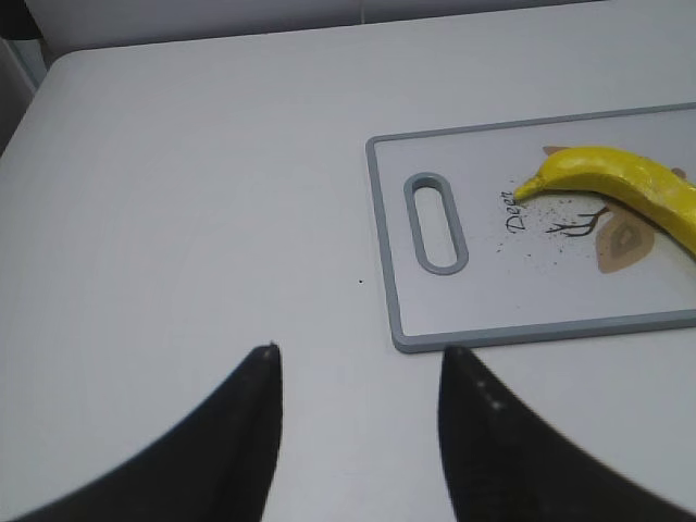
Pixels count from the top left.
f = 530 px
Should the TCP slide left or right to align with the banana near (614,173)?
Right
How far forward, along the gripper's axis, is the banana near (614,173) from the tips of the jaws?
11.4 inches
